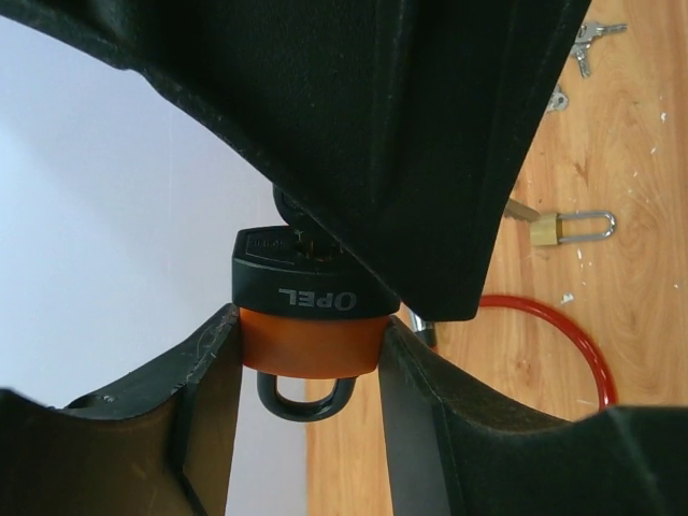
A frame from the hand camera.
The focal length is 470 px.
Is the orange-and-black padlock seen at [312, 323] nearer to the camera than the spot at [28, 62], or the other way round? orange-and-black padlock seen at [312, 323]
Is the spot at [170, 112] nearer to the camera than the spot at [194, 419], or the other way round? spot at [194, 419]
Is the spot at [515, 395] nearer to the camera than the spot at [675, 129], or the other way round? spot at [675, 129]
Is the spot at [415, 493] nearer to the camera than the spot at [395, 421], or the other way round? spot at [415, 493]
